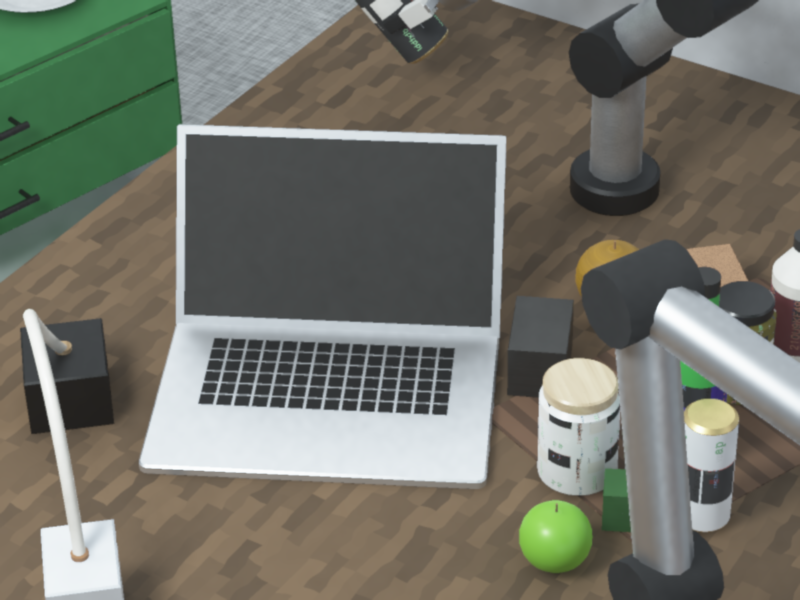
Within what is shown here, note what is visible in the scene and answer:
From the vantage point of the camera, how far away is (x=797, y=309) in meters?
2.422

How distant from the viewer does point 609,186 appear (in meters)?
2.686

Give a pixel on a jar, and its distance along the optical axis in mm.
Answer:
(578, 426), 2251 mm

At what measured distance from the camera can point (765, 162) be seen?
2.781 meters

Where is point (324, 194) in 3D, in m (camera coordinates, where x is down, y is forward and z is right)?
(-0.114, 2.493, -0.082)

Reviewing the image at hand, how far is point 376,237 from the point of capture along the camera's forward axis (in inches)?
98.27

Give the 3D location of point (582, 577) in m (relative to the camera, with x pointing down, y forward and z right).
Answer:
(0.268, 2.224, 0.176)

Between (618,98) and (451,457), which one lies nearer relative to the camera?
(451,457)

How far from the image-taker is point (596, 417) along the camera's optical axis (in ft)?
7.382

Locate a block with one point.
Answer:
(615,501)

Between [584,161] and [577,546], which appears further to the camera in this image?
[584,161]

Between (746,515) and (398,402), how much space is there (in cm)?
38.5

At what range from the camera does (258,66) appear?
4.513m

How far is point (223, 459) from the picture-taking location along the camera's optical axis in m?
2.353

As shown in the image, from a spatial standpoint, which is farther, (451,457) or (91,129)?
(91,129)

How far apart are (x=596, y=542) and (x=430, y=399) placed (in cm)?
26.2

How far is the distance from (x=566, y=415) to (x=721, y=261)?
1.283 ft

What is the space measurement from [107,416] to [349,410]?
0.831ft

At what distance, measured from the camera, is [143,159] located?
3543 mm
